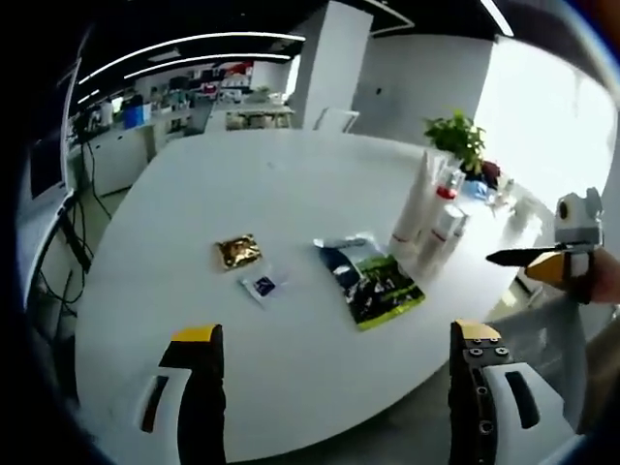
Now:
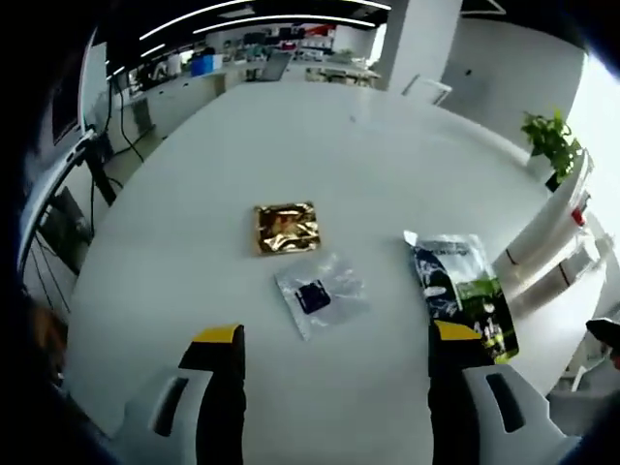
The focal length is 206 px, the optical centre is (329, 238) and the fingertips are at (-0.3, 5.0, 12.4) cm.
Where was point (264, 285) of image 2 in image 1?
[233, 286]
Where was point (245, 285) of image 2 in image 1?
[217, 291]
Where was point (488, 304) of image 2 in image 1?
[385, 271]
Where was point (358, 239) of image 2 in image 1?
[285, 250]
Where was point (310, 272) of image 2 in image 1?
[260, 273]
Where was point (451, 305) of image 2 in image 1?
[354, 276]
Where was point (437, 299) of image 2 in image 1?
[343, 275]
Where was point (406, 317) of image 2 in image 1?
[324, 288]
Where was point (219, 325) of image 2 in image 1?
[198, 326]
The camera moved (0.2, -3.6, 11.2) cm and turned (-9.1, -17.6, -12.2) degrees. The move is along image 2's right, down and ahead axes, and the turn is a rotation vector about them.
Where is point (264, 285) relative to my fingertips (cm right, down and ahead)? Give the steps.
In image 1: (233, 286)
Lens distortion: small
Corrected for the turn = (233, 286) rotated by (9.1, 17.6, 12.2) degrees = (299, 237)
Shift in y = 237 - 285 = -48 px
Pixels from centre = 237 - 238 = -1 px
Depth = (focal length × move down - pixels from centre × move ahead) / shift = (206 × (-3.6) - (-1) × 11.2) / (-48) = (-741.6 - (-11.2)) / (-48) = -730.4 / (-48) = 15.2 cm
Right of the camera ≈ -5.1 cm
Down from the camera ≈ 3.7 cm
Offset = (right, down, depth) - fingertips = (-5.1, 3.7, 15.2) - (-0.3, 5.0, 12.4) = (-4.8, -1.3, 2.8) cm
Would the fingertips close on that exact spot? no
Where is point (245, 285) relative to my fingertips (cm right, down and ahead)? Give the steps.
In image 1: (217, 291)
Lens distortion: large, but it has little effect on this depth
Corrected for the turn = (217, 291) rotated by (9.1, 17.6, 12.2) degrees = (286, 238)
Shift in y = 238 - 285 = -47 px
Pixels from centre = 238 - 238 = 0 px
Depth = (focal length × move down - pixels from centre × move ahead) / shift = (206 × (-3.6) - 0 × 11.2) / (-47) = (-741.6 - 0) / (-47) = -741.6 / (-47) = 15.8 cm
Right of the camera ≈ -7.0 cm
Down from the camera ≈ 3.9 cm
Offset = (right, down, depth) - fingertips = (-7.0, 3.9, 15.8) - (-0.3, 5.0, 12.4) = (-6.7, -1.1, 3.4) cm
Would the fingertips close on that exact spot? no
